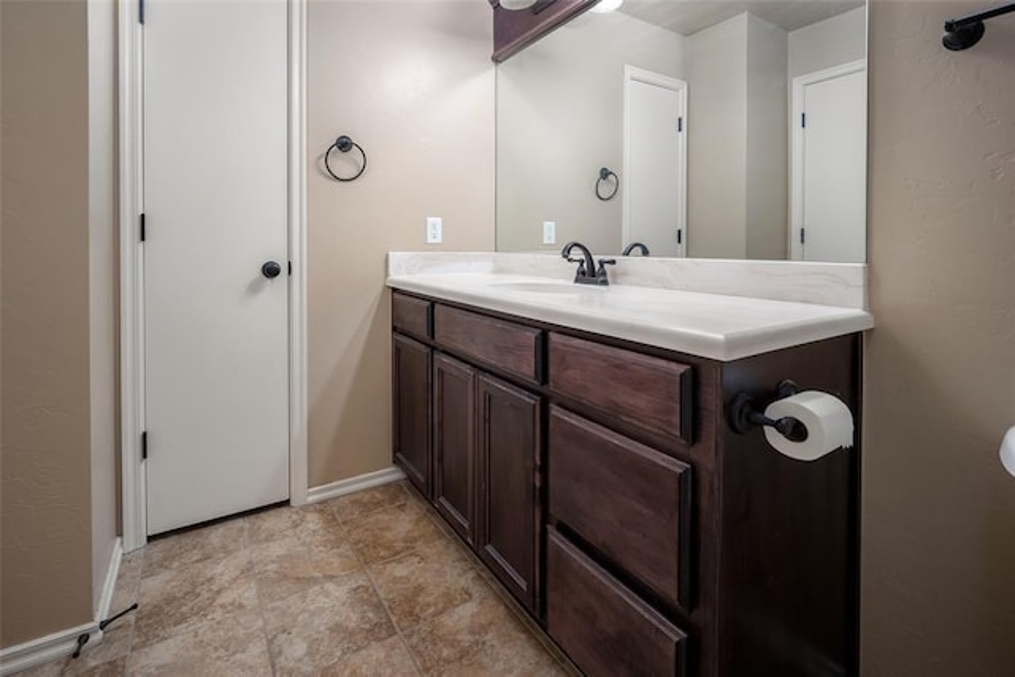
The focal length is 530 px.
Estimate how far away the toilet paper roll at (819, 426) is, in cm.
80.6
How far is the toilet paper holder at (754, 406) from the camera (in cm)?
83.4
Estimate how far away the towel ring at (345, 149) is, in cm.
201.8
